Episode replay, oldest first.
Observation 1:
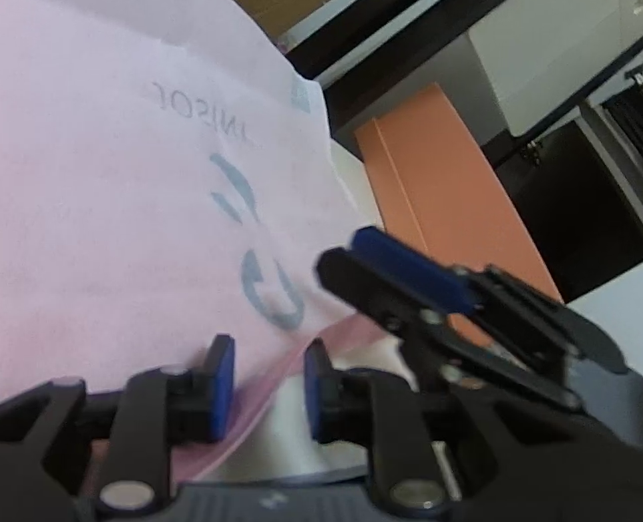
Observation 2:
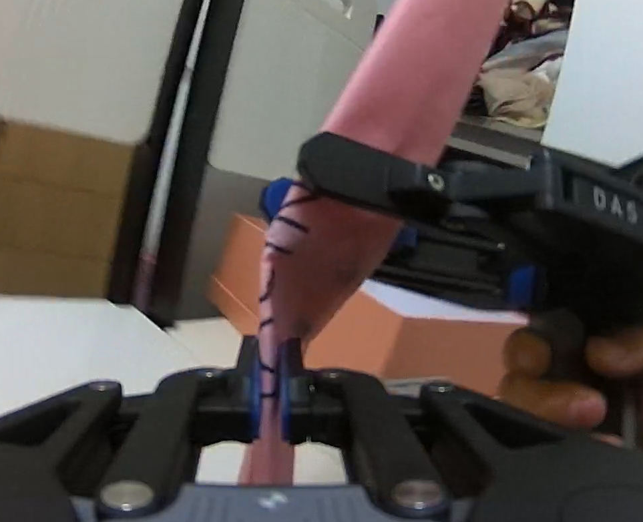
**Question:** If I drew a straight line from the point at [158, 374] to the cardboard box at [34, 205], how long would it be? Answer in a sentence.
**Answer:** I'd say 62.7 centimeters.

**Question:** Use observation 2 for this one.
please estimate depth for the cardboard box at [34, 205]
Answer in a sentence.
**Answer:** It's roughly 83.7 centimeters from the lens.

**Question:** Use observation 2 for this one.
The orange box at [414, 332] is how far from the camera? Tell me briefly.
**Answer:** 39.1 centimeters from the camera.

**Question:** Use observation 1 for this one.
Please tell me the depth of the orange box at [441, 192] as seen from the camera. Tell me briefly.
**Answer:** Somewhere near 47.4 centimeters.

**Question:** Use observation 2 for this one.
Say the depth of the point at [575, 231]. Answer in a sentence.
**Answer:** The camera is 13.0 centimeters from the point at [575, 231].

